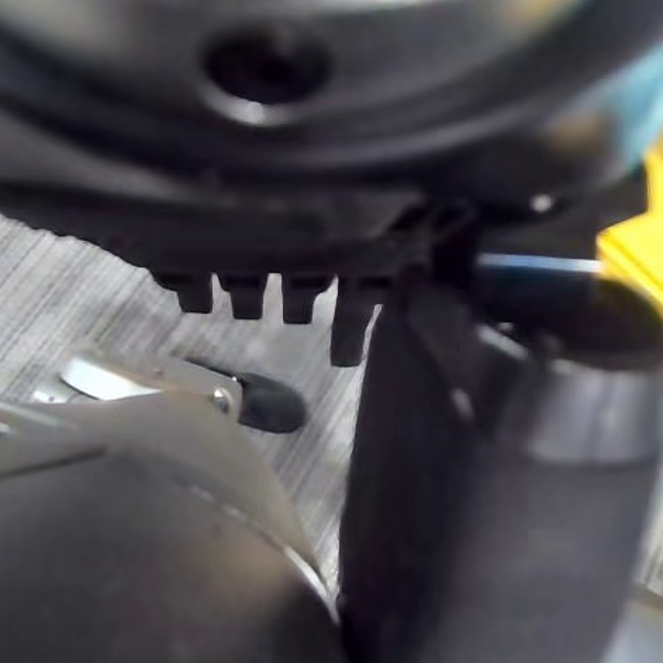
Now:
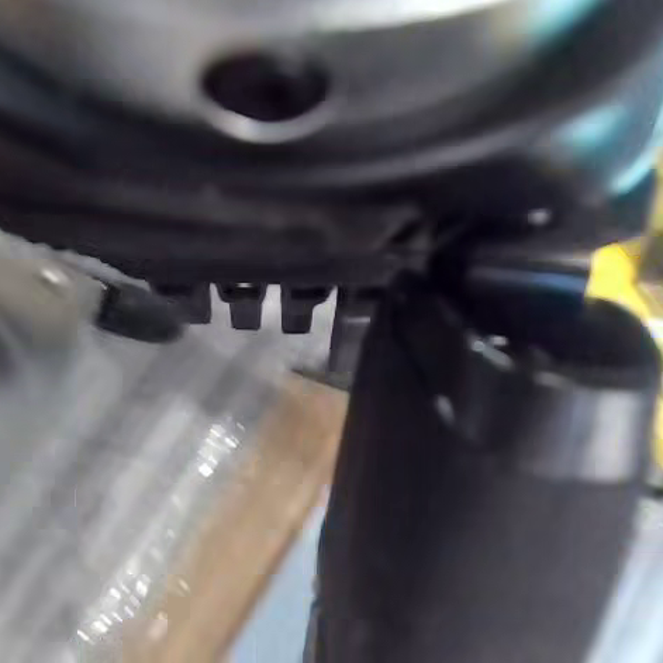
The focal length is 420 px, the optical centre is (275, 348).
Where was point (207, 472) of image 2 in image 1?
hidden
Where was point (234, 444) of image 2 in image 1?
hidden
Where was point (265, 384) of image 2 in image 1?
hidden
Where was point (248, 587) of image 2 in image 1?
out of view
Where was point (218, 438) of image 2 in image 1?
hidden
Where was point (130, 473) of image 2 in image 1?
hidden
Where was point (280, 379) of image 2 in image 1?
hidden
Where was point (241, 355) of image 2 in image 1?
hidden
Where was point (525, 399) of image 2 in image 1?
on the gripper
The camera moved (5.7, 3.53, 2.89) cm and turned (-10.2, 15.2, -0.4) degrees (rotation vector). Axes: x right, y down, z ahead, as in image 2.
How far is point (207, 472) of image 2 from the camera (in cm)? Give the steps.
Same point in image 1: hidden, so can't triangulate
Estimated depth: about 63.9 cm
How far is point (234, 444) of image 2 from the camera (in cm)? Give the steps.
Same point in image 1: hidden, so can't triangulate
Estimated depth: about 62.4 cm
